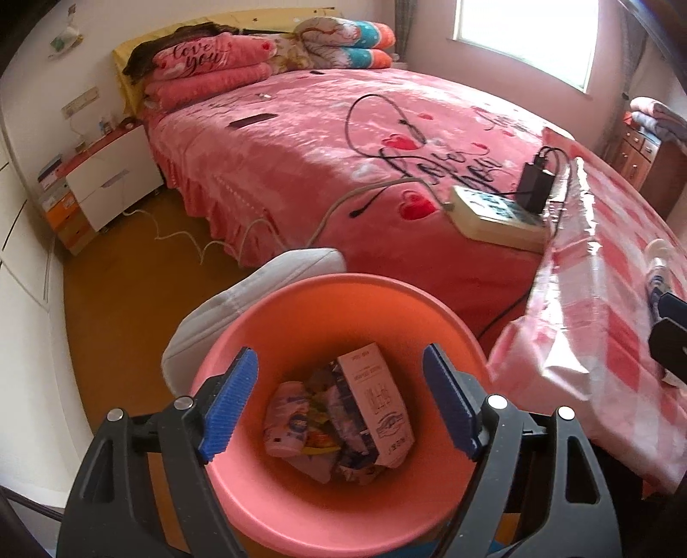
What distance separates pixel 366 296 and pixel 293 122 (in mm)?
553

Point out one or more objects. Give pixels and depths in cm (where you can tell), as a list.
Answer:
- white carton [378,408]: 24.6 cm
- pink bin [301,507]
- crumpled pink packet [286,423]: 23.5 cm
- plastic bottle [657,268]
- checked tablecloth [601,344]

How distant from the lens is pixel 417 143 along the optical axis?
49.1 centimetres

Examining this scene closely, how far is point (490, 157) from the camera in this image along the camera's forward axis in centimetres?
46.4

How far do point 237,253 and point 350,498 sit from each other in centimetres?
59.8

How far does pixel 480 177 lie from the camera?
40.3 centimetres

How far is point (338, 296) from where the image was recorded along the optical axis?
0.217 metres

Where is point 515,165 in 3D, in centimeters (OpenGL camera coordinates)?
(39.2, 25.6, -44.9)

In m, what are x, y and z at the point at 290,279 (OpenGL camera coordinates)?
(-0.051, 0.001, -0.269)

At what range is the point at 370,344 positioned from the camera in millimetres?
262

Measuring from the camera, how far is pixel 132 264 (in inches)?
33.26

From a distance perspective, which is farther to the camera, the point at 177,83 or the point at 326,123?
the point at 177,83

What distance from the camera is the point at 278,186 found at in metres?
0.435

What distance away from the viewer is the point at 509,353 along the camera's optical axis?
0.422 ft

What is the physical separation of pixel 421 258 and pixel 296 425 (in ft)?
0.772

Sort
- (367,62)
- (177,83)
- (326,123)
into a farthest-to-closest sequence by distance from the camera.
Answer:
(367,62) → (177,83) → (326,123)

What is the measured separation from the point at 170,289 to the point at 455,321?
85.7 cm

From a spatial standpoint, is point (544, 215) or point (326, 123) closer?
point (544, 215)
